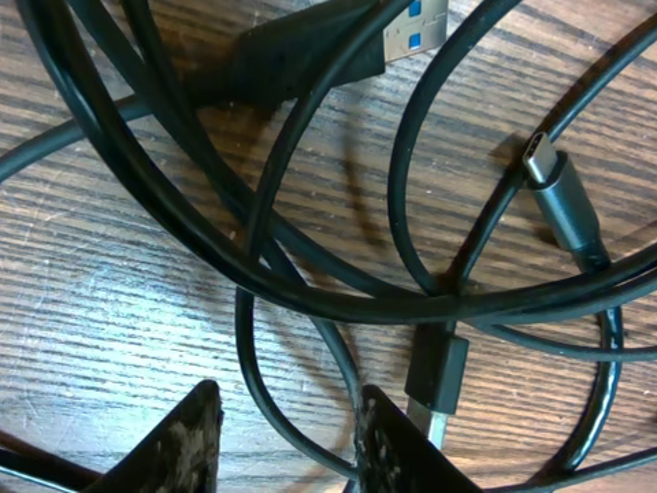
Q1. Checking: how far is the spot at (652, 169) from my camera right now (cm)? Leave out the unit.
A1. 11.1

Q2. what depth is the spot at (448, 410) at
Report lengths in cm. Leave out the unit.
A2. 10.8

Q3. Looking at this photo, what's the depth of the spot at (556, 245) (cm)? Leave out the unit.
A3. 11.5

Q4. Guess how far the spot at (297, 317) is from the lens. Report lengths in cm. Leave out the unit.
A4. 11.1

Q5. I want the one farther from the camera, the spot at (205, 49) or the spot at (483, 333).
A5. spot at (483, 333)

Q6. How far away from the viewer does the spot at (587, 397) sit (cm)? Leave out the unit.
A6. 13.9

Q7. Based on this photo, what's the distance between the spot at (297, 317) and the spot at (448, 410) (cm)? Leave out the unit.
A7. 4.2

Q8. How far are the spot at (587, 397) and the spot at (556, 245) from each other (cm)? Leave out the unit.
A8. 5.5

